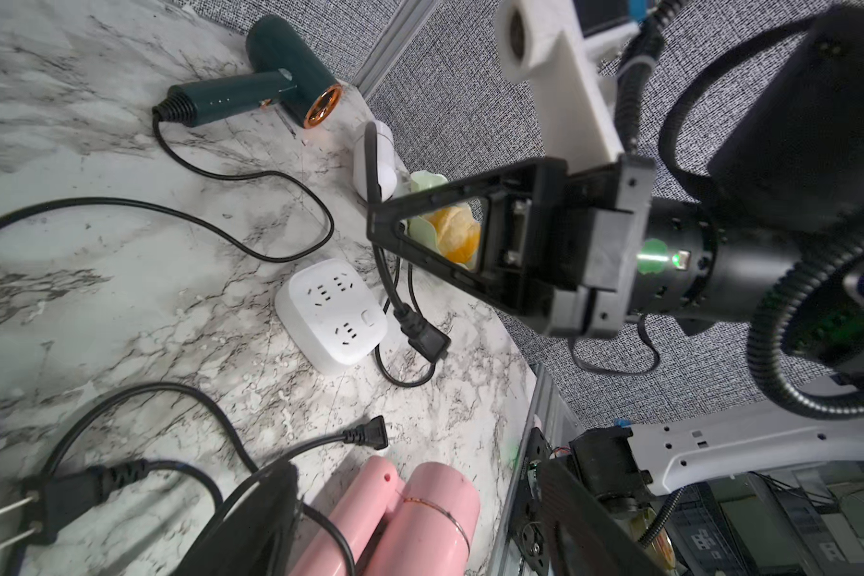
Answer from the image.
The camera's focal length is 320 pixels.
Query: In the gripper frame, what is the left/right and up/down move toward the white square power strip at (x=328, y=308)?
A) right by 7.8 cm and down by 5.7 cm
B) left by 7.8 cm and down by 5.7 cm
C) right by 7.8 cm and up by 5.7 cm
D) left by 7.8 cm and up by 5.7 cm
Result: B
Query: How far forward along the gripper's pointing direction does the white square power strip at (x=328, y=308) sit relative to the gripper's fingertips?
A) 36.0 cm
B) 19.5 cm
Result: B
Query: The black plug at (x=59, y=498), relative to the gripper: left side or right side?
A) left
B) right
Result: A
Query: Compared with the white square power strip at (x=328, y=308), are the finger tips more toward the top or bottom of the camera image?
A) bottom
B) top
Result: A
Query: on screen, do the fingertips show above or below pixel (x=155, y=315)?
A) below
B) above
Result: A
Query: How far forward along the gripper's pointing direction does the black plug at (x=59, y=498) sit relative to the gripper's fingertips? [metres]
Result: 0.027 m
